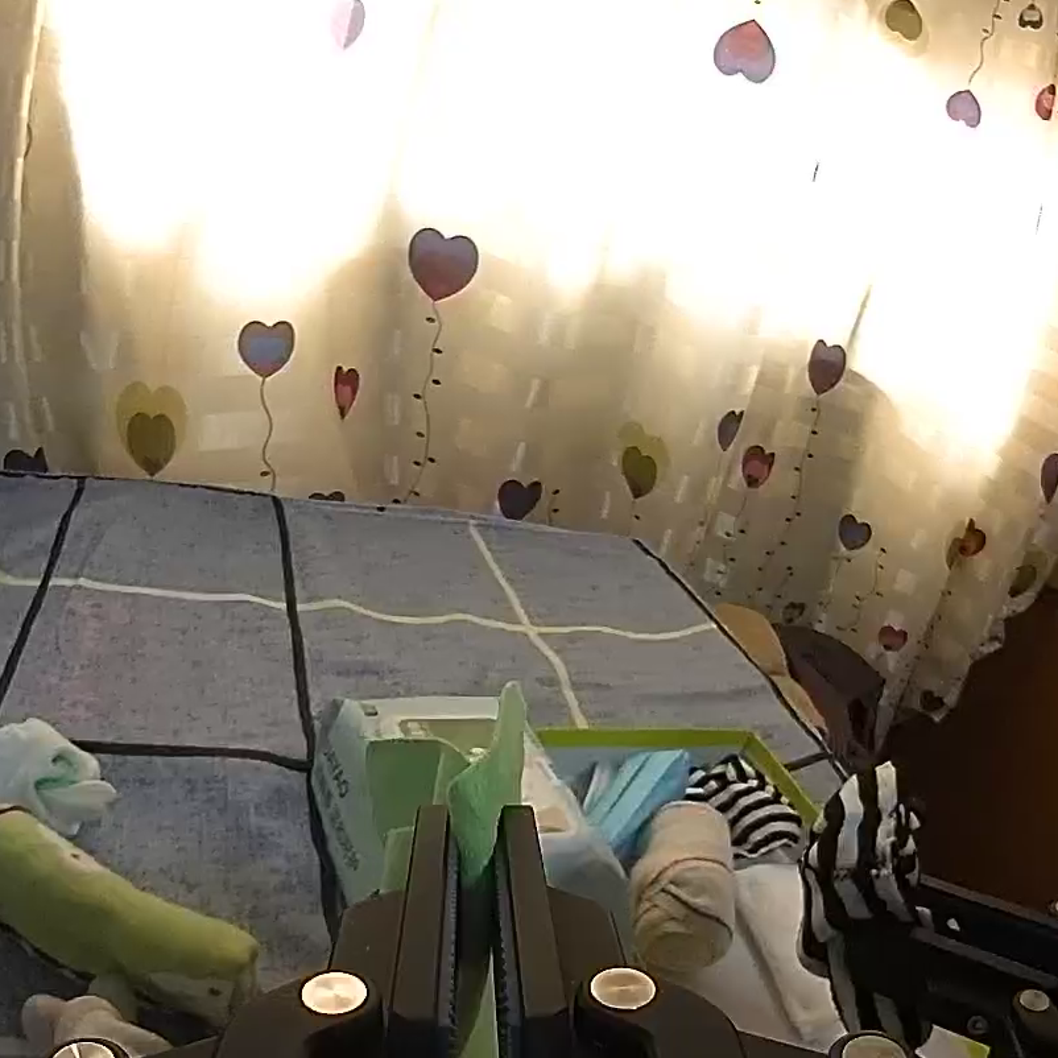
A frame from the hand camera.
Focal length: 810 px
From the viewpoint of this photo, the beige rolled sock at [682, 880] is 13 inches away.
